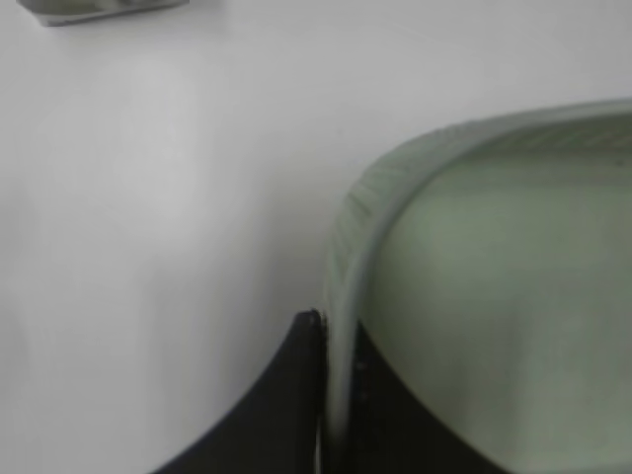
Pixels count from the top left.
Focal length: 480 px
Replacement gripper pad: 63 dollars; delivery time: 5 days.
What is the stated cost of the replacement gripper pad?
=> 63 dollars.
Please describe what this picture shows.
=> The picture shows a blurry close view of a pale green object with a rounded, raised rim on a light grey surface, with a dark shape at the bottom edge and part of another object at the top left.
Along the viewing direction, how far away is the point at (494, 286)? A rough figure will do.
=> 7 in
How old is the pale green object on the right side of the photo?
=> The age of the pale green object cannot be determined from the photo.
